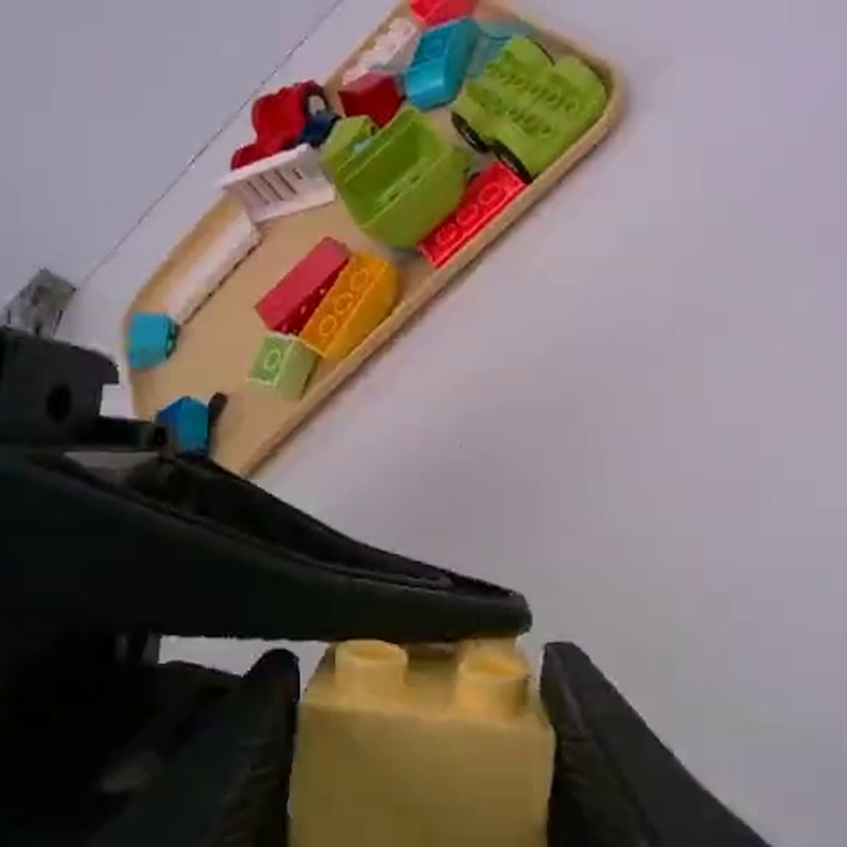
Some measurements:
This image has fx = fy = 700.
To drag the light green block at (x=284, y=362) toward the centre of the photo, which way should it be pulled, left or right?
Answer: right
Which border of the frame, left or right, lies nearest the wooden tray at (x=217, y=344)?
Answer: left
